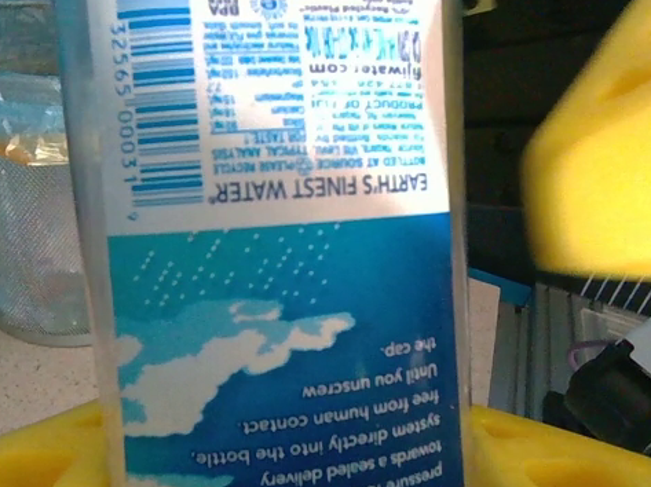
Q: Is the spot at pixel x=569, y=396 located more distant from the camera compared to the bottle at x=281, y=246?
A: Yes
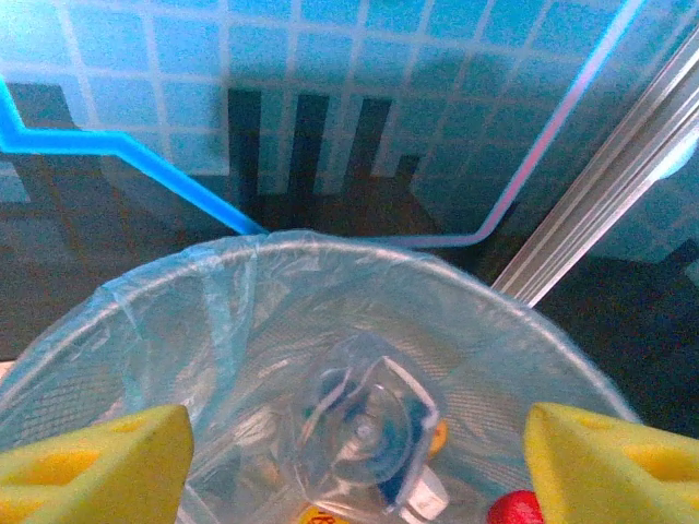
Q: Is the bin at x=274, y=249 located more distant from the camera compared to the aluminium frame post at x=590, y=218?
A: No
